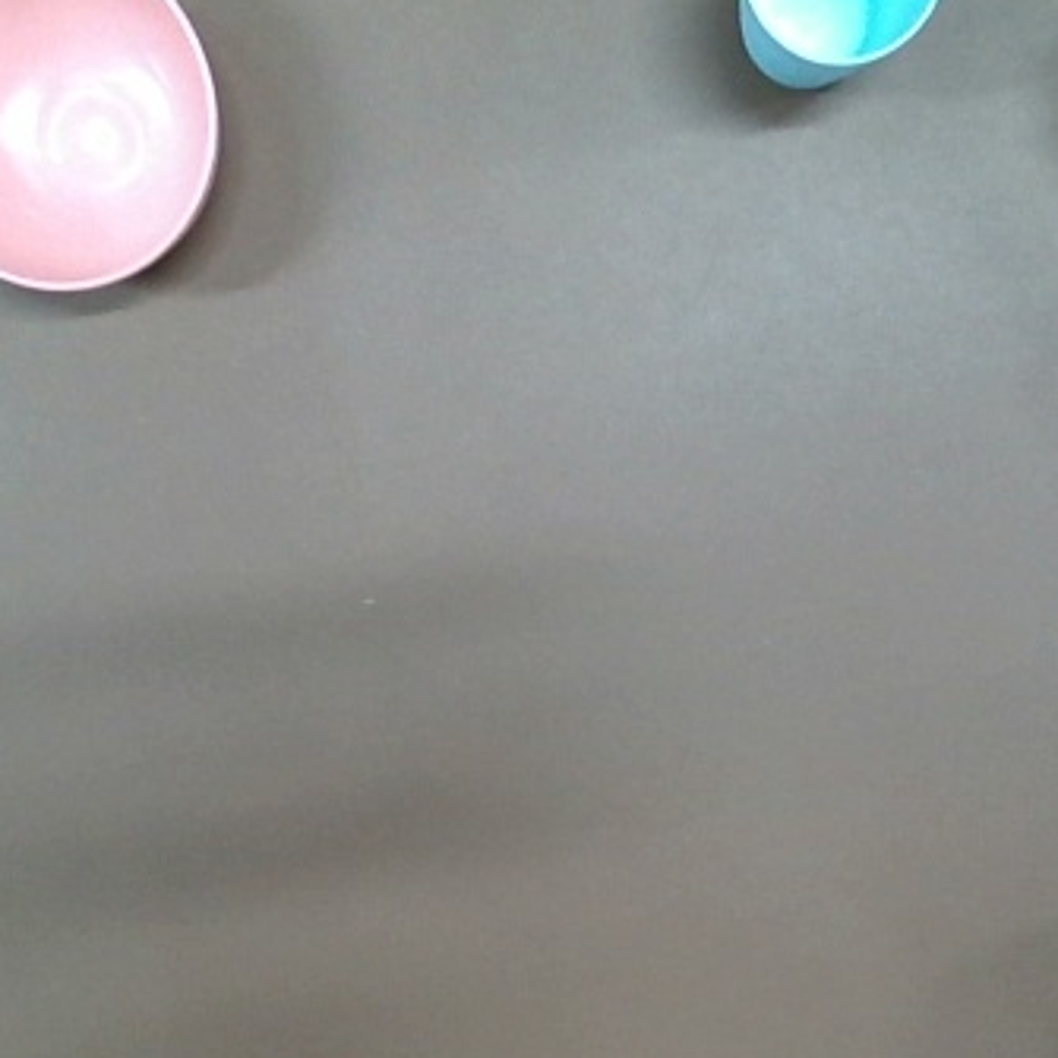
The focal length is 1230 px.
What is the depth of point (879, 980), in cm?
62.0
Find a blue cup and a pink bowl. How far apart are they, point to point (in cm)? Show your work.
Blue cup: pixel (829, 1), depth ~ 50.9 cm
Pink bowl: pixel (45, 96), depth ~ 51.0 cm
Gap in the image plane ~ 33.2 cm
Depth gap = 51.0 - 50.9 = 0.1 cm
Distance = sqrt(gap in the image plane**2 + depth gap**2) = sqrt(33.2**2 + 0.1**2) = 33.2 cm
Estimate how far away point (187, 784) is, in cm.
59.5
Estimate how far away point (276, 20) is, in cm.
51.4
